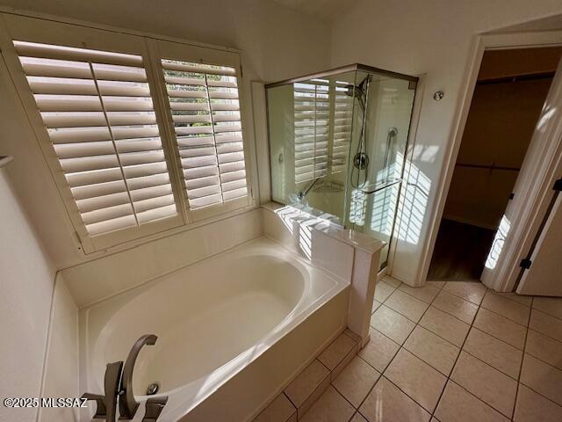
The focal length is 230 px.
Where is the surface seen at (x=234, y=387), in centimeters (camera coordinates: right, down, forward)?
(-20, 78, 102)

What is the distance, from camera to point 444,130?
1.63m

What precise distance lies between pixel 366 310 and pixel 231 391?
93 cm

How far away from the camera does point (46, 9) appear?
1025 mm

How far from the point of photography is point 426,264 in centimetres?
205

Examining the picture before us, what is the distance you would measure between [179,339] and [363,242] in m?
1.41

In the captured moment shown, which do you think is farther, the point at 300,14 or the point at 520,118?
the point at 520,118

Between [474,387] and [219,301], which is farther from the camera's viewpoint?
[219,301]

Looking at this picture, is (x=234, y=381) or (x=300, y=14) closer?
(x=234, y=381)

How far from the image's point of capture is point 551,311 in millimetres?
1811

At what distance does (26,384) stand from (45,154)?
0.98 m

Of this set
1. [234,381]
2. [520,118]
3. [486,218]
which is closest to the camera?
[234,381]

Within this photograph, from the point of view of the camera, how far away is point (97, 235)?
1331 mm

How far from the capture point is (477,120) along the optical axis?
291 cm

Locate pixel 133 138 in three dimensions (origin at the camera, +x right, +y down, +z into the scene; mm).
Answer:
(-833, -410, 1306)

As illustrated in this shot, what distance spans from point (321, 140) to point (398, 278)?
151 cm

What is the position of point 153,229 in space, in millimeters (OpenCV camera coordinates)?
(-845, 125, 1524)

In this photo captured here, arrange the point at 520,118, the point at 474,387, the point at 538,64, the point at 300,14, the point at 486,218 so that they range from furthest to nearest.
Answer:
the point at 486,218, the point at 520,118, the point at 538,64, the point at 300,14, the point at 474,387

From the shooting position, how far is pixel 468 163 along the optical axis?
3.09 m

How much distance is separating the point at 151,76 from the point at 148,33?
208 millimetres

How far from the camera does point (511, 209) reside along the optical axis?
6.00ft

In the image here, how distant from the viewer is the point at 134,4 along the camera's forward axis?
3.97ft

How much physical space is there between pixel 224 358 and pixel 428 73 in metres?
2.37
